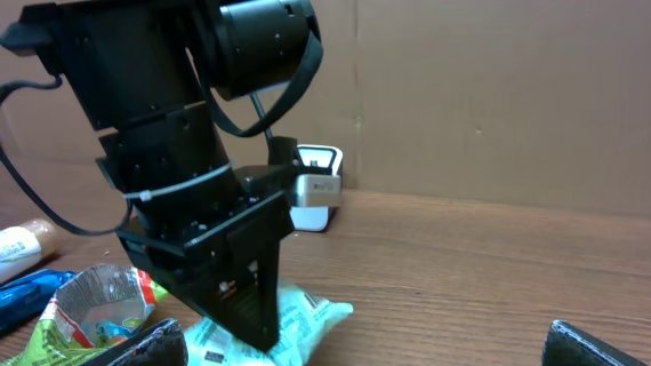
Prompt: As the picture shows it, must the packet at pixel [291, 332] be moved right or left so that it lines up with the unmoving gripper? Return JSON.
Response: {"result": "right"}

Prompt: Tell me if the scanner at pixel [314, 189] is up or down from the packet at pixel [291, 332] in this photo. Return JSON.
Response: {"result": "up"}

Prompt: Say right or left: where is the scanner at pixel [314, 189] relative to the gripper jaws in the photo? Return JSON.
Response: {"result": "left"}

